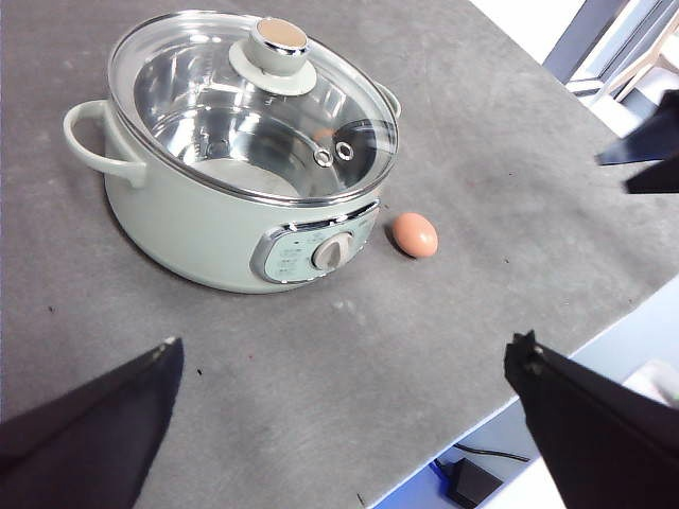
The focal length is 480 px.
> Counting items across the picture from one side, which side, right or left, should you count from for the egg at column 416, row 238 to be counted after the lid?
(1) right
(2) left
2
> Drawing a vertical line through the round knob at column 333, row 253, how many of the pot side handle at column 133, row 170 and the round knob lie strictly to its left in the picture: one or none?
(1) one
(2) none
1
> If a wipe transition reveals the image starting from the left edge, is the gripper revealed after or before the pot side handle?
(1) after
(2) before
1
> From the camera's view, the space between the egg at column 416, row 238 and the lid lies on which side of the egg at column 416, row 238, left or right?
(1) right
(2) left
2
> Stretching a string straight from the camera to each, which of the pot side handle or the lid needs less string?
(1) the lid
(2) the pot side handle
2
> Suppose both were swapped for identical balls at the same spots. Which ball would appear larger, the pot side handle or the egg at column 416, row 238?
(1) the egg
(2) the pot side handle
2
